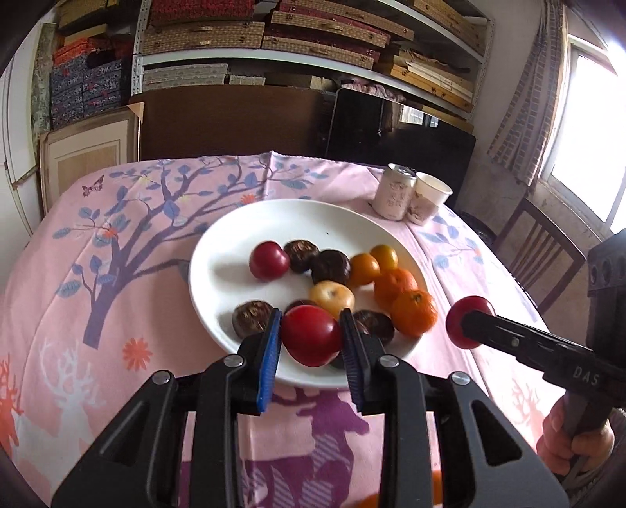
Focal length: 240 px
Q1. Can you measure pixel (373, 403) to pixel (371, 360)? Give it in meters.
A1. 0.019 meters

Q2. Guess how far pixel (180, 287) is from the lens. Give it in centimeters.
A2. 22.6 centimeters

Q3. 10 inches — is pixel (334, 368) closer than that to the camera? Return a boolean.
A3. true

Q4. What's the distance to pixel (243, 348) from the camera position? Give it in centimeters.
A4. 9.1 centimeters

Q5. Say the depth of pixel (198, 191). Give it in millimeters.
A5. 368 millimeters

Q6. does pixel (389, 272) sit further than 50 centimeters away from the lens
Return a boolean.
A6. false

